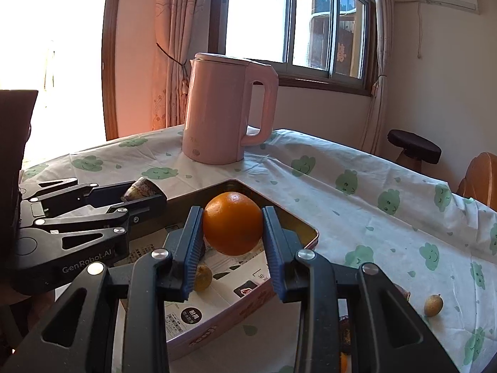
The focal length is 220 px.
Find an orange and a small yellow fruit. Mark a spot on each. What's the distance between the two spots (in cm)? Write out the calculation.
Orange: pixel (232, 223), depth ≈ 10.3 cm
Small yellow fruit: pixel (202, 277), depth ≈ 18.0 cm
Gap across the image ≈ 8.5 cm
Depth gap = 18.0 - 10.3 = 7.7 cm
Straight-line distance = √(gap across the image² + depth gap²) = √(8.5² + 7.7²) = 11.5 cm
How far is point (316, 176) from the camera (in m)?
0.402
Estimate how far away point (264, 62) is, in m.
1.323
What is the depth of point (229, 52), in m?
1.213
